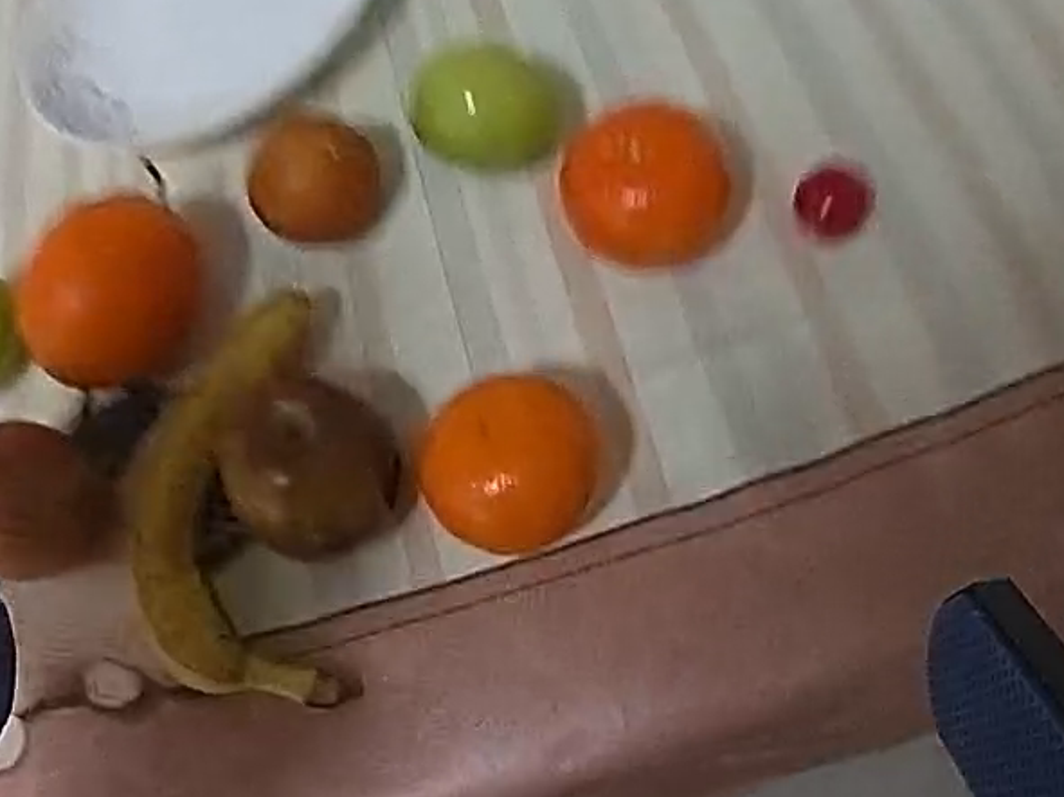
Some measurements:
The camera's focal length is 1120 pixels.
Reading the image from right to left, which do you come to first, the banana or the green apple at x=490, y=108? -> the green apple
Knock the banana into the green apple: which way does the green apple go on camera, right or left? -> right
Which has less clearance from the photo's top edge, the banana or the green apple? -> the green apple
